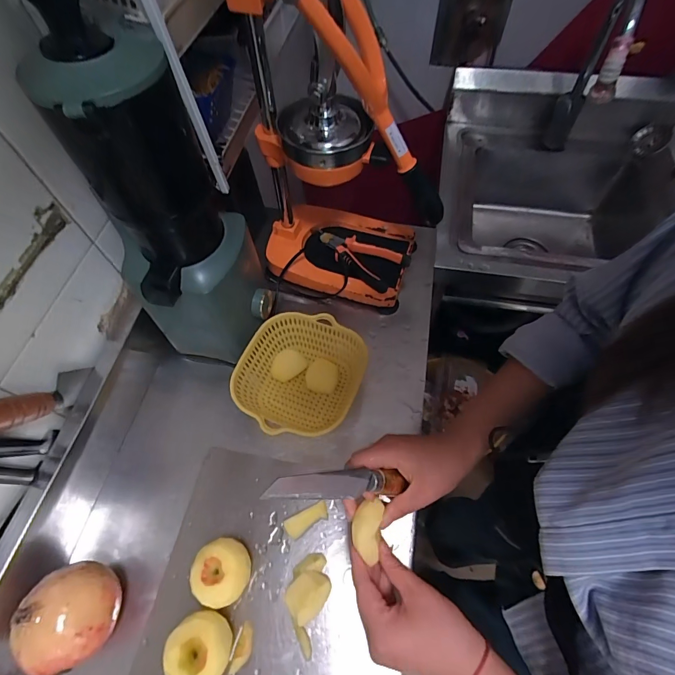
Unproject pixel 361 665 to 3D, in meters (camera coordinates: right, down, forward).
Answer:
(0.027, 0.362, 0.411)

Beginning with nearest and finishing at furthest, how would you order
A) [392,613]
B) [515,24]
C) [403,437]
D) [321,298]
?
[392,613] < [403,437] < [321,298] < [515,24]

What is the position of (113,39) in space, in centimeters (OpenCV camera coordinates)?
(-17.6, -23.3, 29.2)

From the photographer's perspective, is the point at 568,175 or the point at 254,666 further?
the point at 568,175

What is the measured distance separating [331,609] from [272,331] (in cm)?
36.4

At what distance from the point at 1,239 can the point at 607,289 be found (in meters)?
0.578

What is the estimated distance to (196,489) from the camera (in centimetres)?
50.2

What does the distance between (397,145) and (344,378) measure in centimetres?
33.1

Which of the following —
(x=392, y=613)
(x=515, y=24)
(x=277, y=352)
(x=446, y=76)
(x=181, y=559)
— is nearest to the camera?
(x=392, y=613)

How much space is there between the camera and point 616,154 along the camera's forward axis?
33.47 inches

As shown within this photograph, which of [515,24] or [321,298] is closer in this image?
[321,298]

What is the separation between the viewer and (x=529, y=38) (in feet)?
3.431

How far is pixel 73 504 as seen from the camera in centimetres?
48.2

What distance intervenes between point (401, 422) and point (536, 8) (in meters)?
1.144

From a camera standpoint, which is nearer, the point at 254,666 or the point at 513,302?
the point at 254,666

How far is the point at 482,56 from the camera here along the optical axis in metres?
1.136

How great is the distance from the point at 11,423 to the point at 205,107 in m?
0.402

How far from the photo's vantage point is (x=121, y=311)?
547mm

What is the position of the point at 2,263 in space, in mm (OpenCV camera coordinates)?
(-336, -75, 374)

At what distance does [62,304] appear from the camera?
17.79 inches

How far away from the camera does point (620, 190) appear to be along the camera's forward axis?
87.8 centimetres

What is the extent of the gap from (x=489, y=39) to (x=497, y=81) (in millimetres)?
414

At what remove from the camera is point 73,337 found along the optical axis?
1.544 ft
